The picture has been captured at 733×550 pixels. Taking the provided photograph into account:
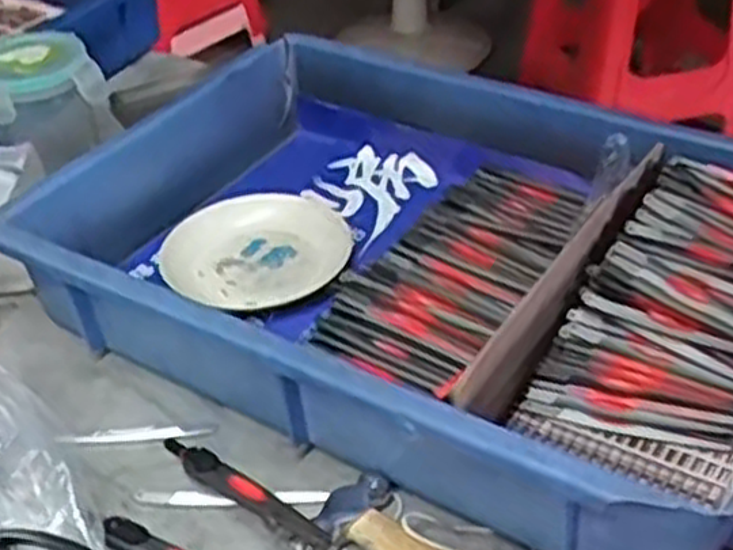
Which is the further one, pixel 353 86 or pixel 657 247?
pixel 353 86

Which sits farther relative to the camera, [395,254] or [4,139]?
[4,139]

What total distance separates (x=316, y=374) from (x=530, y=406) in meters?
0.136

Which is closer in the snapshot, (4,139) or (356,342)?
(356,342)

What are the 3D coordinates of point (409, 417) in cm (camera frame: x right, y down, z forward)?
(1.9, 6.2, 42.4)

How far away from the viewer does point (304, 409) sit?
1.578ft

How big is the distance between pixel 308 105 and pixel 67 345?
11.16 inches

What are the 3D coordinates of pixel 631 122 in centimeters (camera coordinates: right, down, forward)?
(16.5, -9.4, 61.4)

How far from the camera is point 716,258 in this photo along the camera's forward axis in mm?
533

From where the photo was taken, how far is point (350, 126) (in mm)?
753

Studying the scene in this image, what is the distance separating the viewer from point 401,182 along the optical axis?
28.32 inches

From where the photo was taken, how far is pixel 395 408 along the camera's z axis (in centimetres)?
42.7

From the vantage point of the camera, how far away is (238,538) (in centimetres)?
46.9

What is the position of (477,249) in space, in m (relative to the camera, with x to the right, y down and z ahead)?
(0.068, -0.016, 0.604)

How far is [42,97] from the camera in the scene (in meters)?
0.662

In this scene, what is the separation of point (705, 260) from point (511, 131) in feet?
0.611

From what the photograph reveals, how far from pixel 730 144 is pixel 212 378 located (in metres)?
0.334

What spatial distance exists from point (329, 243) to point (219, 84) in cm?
15.0

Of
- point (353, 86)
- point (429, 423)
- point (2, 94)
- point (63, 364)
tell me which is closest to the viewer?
point (429, 423)

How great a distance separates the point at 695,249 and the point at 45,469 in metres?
0.354

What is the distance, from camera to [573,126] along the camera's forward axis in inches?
25.30

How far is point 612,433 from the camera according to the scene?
19.71 inches

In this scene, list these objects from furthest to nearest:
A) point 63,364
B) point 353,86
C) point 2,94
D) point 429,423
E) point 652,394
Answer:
1. point 353,86
2. point 2,94
3. point 63,364
4. point 652,394
5. point 429,423
